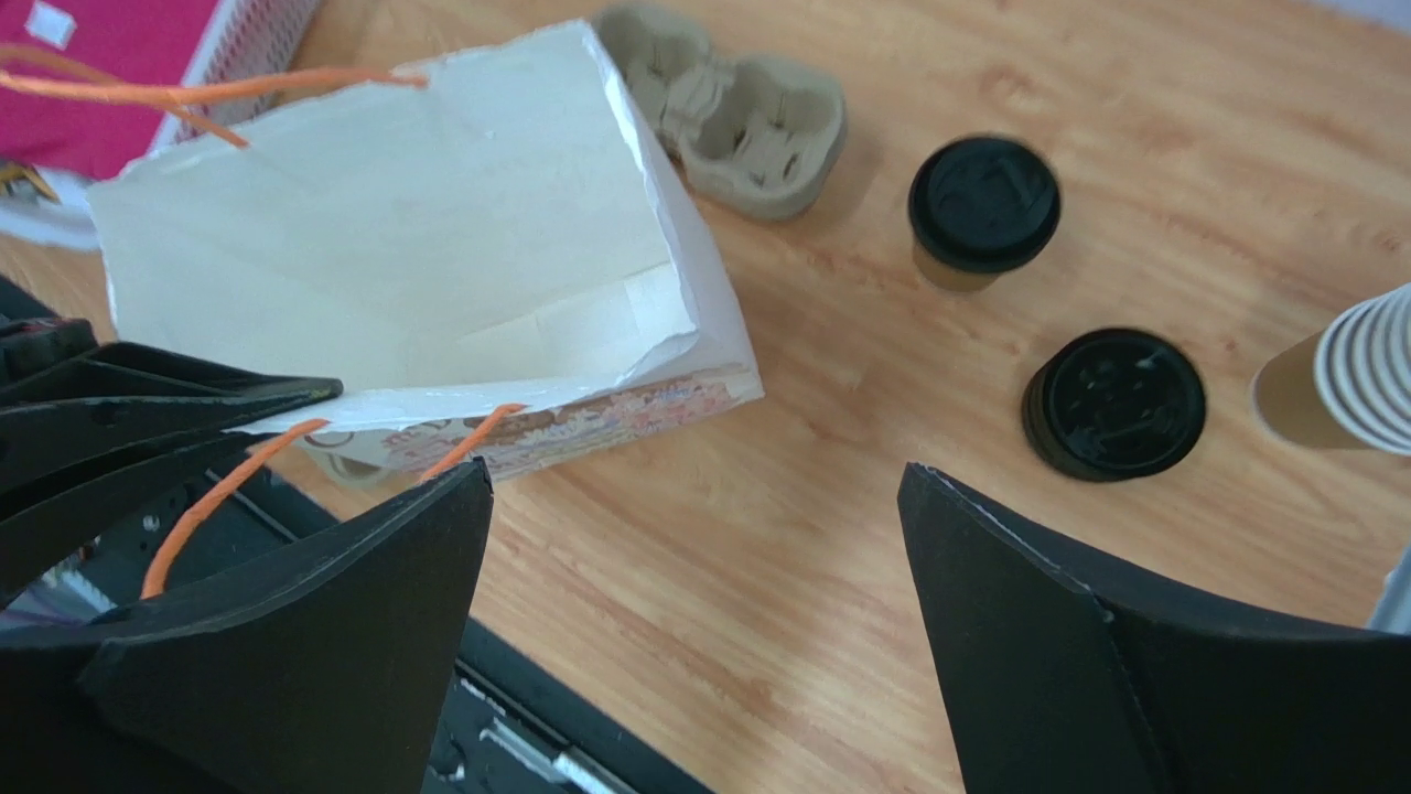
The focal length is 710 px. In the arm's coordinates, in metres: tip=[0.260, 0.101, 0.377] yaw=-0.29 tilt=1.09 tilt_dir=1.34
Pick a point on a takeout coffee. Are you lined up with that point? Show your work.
Takeout coffee: pixel (983, 206)
Going straight down, the gripper lands at: (763, 524)
Gap right in the picture ≈ 0.140 m
Gap up in the picture ≈ 0.182 m
Picture right, in the arm's axes = (cos(yaw), sin(yaw)) = (cos(-0.29), sin(-0.29)) = (0.958, -0.286)
Picture up, in the arm's axes = (-sin(yaw), cos(yaw)) = (0.286, 0.958)
Move = gap right × picture right + gap up × picture up = 0.140 × (0.958, -0.286) + 0.182 × (0.286, 0.958) = (0.186, 0.134) m
New position = tip + move = (0.260, 0.101) + (0.186, 0.134) = (0.446, 0.235) m
Distance to move = √(0.186² + 0.134²) = 0.229 m
Lined up (within 0.02 m)? 0.229 ≥ 0.02, so no
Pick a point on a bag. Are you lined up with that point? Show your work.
Bag: pixel (415, 265)
Going straight down, the gripper lands at: (763, 524)
Gap right in the picture ≈ -0.171 m
Gap up in the picture ≈ 0.130 m
Picture right, in the arm's axes = (cos(yaw), sin(yaw)) = (cos(-0.29), sin(-0.29)) = (0.958, -0.286)
Picture up, in the arm's axes = (-sin(yaw), cos(yaw)) = (0.286, 0.958)
Move = gap right × picture right + gap up × picture up = -0.171 × (0.958, -0.286) + 0.130 × (0.286, 0.958) = (-0.127, 0.173) m
New position = tip + move = (0.260, 0.101) + (-0.127, 0.173) = (0.133, 0.274) m
Distance to move = √((-0.127)² + 0.173²) = 0.215 m
Lined up (within 0.02 m)? 0.215 ≥ 0.02, so no
